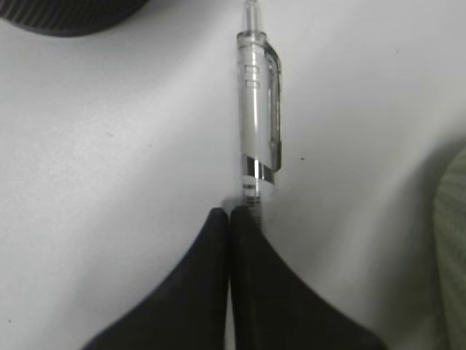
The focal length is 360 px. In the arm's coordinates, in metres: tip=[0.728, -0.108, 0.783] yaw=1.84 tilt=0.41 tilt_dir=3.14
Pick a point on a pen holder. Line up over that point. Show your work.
Pen holder: pixel (51, 17)
Spot straight below the gripper: (228, 232)
Error right in the picture ≈ -0.052 m
Error up in the picture ≈ 0.067 m
Picture right, in the arm's axes = (cos(yaw), sin(yaw)) = (cos(1.84), sin(1.84)) = (-0.266, 0.964)
Picture up, in the arm's axes = (-sin(yaw), cos(yaw)) = (-0.964, -0.266)
Move = error right * picture right + error up * picture up = -0.052 * (-0.266, 0.964) + 0.067 * (-0.964, -0.266) = (-0.051, -0.068) m
Target = tip + move = (0.728, -0.108) + (-0.051, -0.068) = (0.677, -0.176) m
Length of the move = sqrt((-0.051)^2 + (-0.068)^2) = 0.085 m
Lined up already (within 0.02 m)? 0.085 >= 0.02, so no
